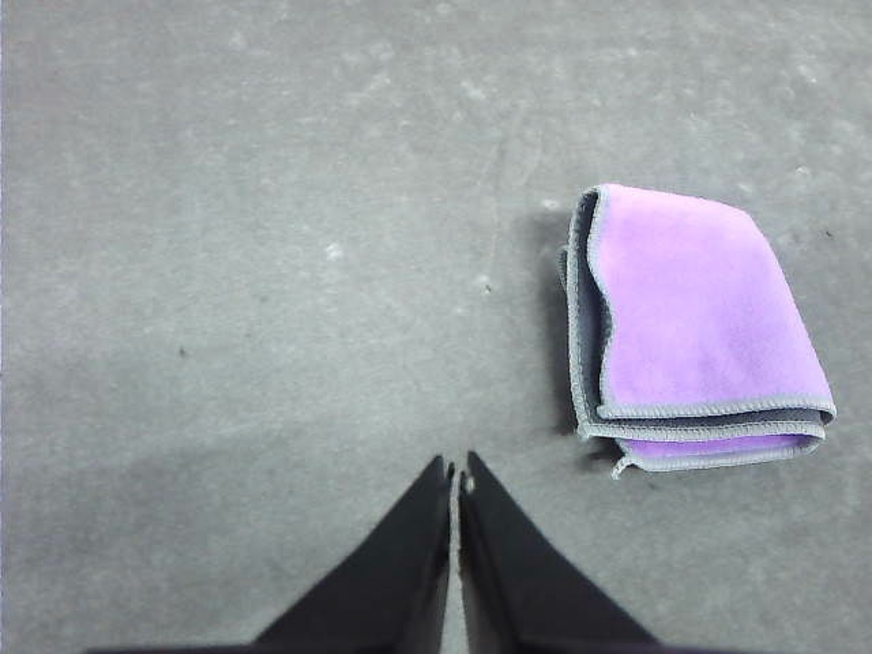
Measured across, the clothes at (695, 327) comes to 11.3 centimeters.
The camera is separated from the clothes at (695, 327) by 29.6 centimeters.
